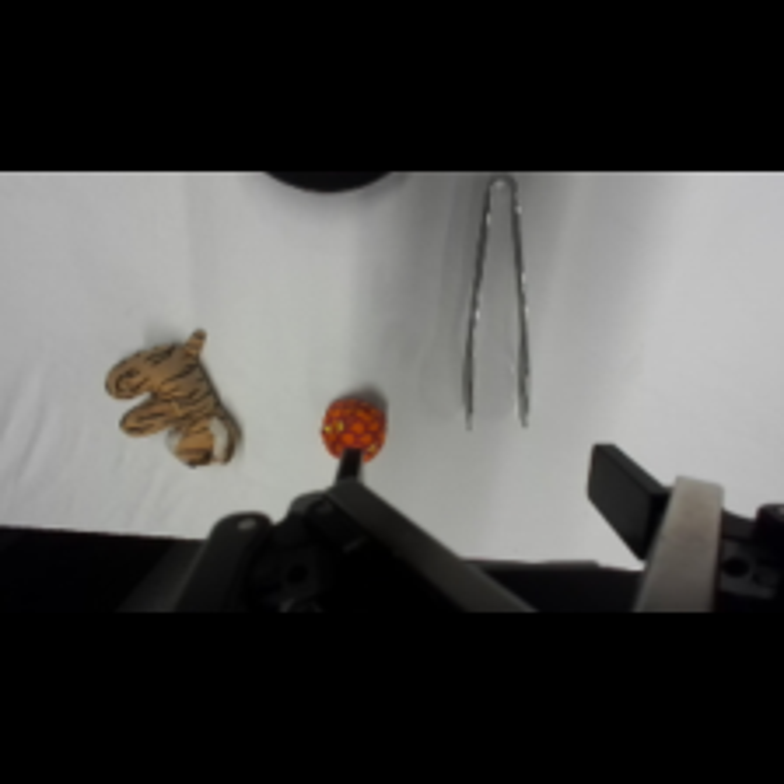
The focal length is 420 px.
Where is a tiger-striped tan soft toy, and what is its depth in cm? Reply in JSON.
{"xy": [183, 400], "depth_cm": 40.1}
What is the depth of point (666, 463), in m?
0.472
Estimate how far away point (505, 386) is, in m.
0.443
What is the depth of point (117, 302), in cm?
41.5
